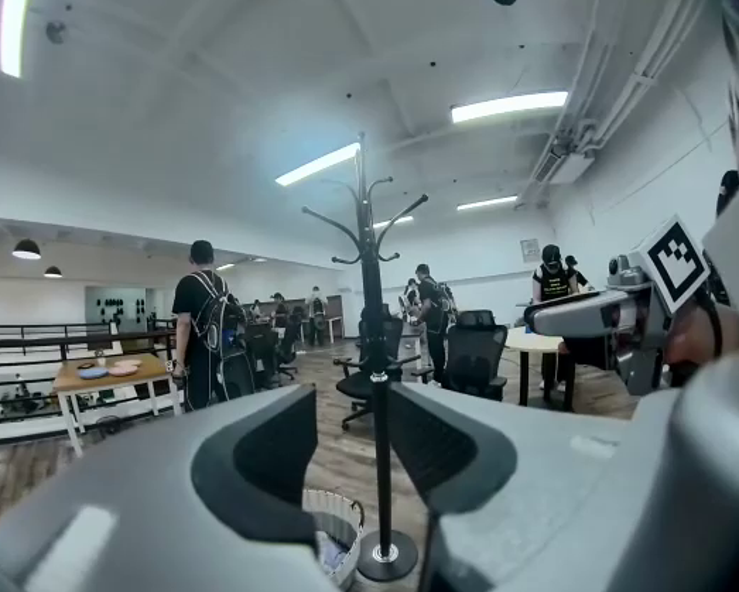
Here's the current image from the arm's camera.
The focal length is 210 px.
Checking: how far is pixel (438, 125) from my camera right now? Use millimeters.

2390 millimeters

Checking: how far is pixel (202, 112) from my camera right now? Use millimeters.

1579 millimeters

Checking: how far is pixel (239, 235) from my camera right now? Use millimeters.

2969 millimeters

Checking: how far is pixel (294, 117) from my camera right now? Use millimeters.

2095 millimeters

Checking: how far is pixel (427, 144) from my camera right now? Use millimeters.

2746 millimeters

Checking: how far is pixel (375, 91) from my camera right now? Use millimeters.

1864 millimeters

